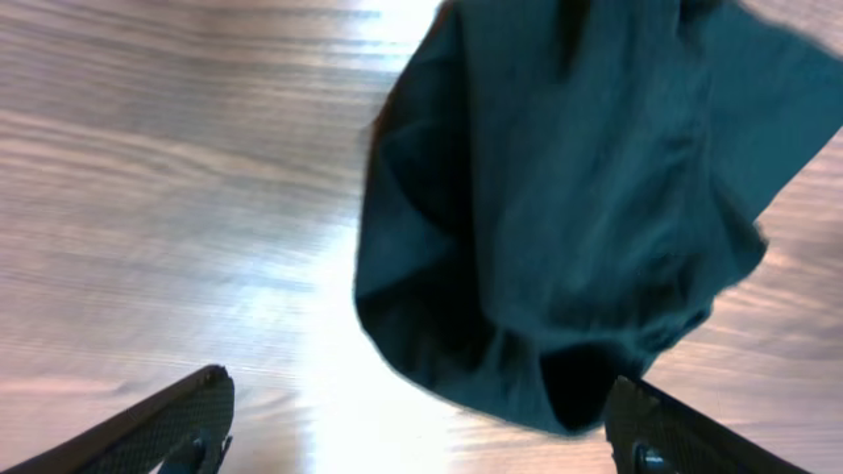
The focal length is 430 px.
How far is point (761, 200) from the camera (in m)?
0.23
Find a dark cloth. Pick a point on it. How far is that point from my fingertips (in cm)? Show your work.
Where the fingertips would meet: pixel (420, 389), depth ≈ 9.5 cm
Dark cloth: pixel (553, 210), depth ≈ 16.4 cm
Ahead = object depth - fingertip depth = 16.4 - 9.5 = 6.9 cm
Right of the fingertips ≈ 5.1 cm
Down from the fingertips ≈ -4.5 cm
Distance = √(ahead² + right² + down²) = √(6.9² + 5.1² + (-4.5)²) = 9.7 cm
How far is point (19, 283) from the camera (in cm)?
22.7
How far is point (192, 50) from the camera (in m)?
0.19
